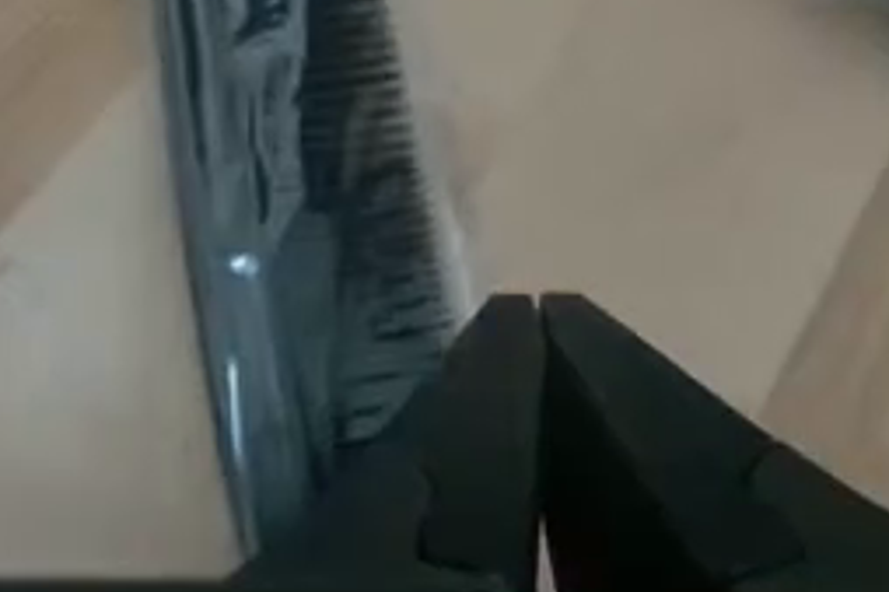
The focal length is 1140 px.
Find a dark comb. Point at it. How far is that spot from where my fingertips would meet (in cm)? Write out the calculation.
Where the fingertips would meet: at (553, 335), depth ≈ 11.0 cm
Dark comb: at (327, 281), depth ≈ 13.5 cm
Ahead = object depth - fingertip depth = 13.5 - 11.0 = 2.5 cm
Right of the fingertips ≈ -2.4 cm
Down from the fingertips ≈ -0.2 cm
Straight-line distance = √(ahead² + right² + down²) = √(2.5² + (-2.4)² + (-0.2)²) = 3.5 cm
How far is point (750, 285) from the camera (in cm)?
14.1
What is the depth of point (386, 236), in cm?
13.8
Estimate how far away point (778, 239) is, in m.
0.144
